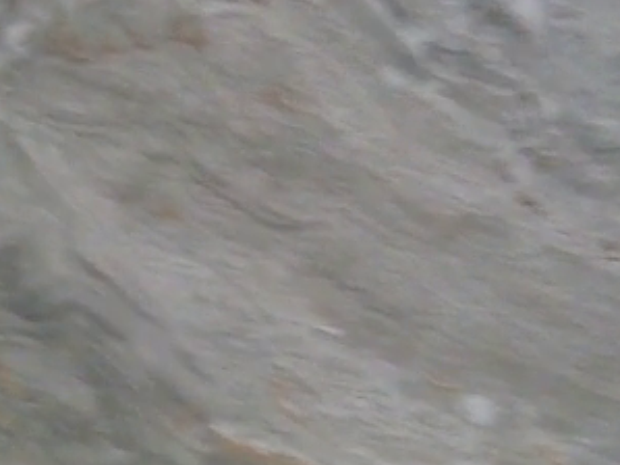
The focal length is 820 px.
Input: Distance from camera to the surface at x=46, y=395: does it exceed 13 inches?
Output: no
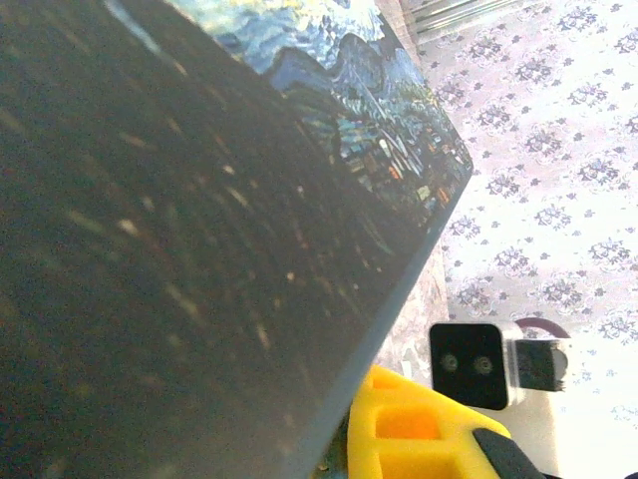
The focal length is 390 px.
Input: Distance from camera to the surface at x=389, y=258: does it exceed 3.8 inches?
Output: no
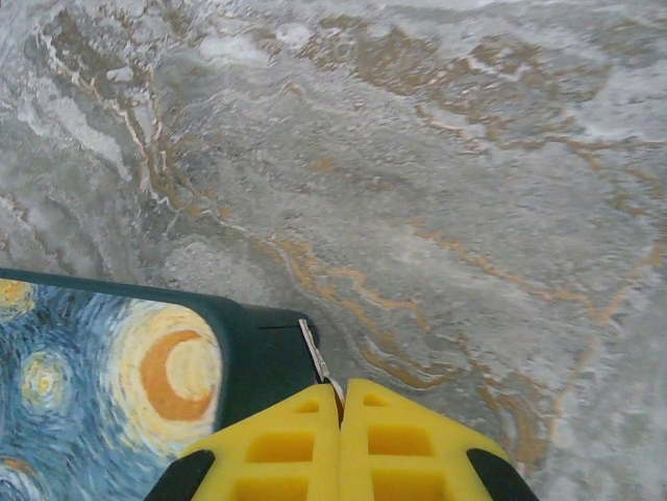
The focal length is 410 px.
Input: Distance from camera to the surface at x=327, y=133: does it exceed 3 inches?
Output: yes
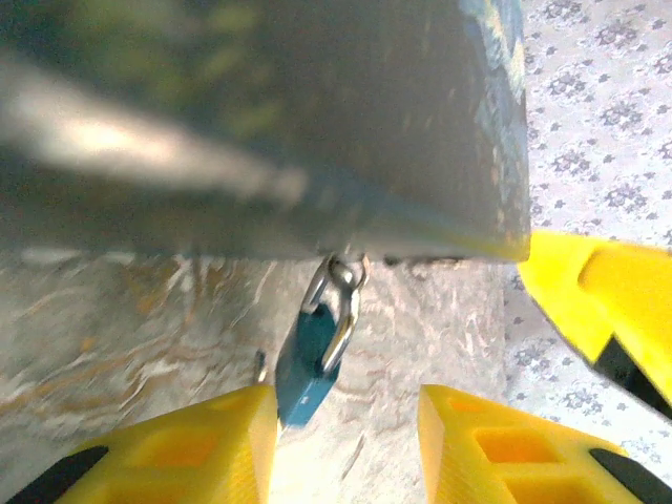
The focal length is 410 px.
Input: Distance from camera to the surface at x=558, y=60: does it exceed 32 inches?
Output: no
